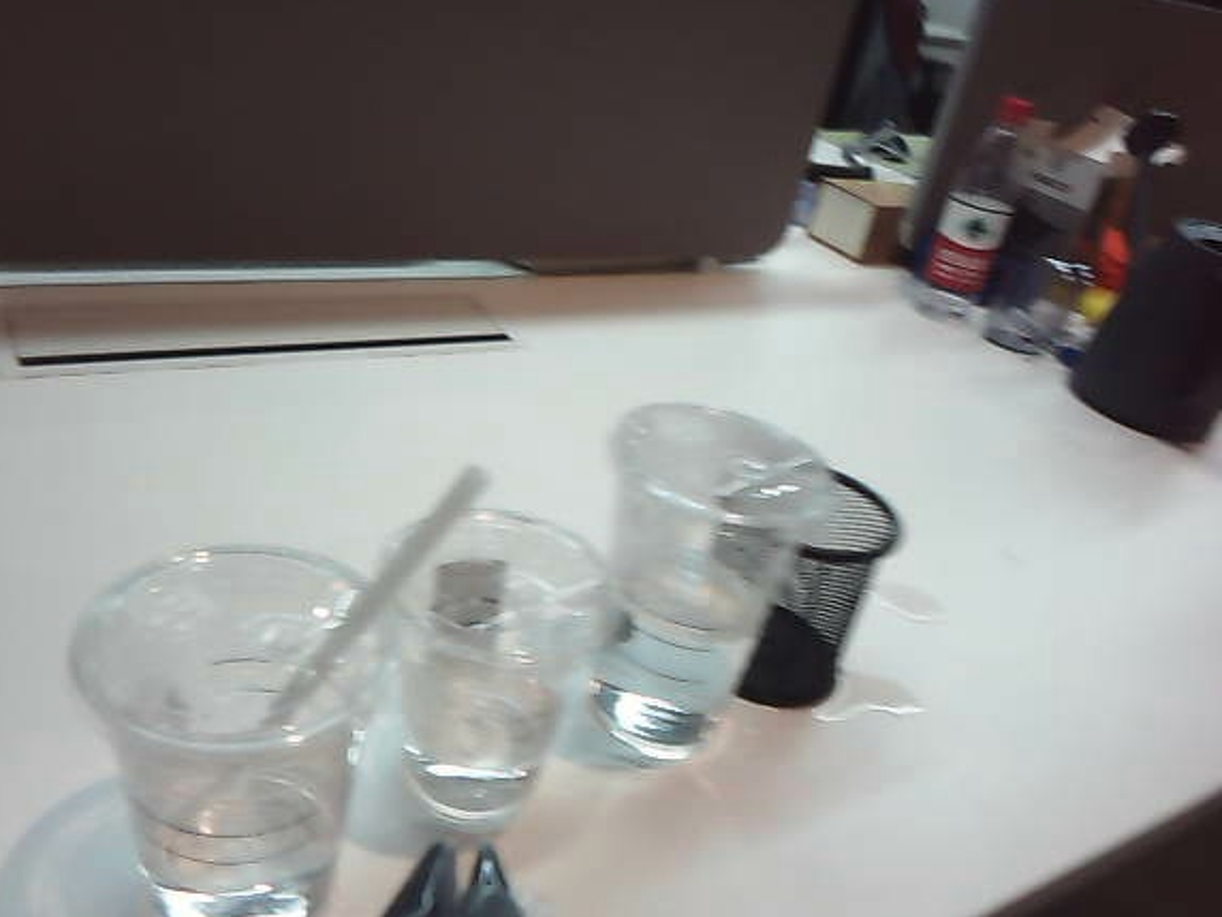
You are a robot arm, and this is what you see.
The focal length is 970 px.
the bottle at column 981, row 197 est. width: 68 millimeters
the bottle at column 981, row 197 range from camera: 1077 millimeters
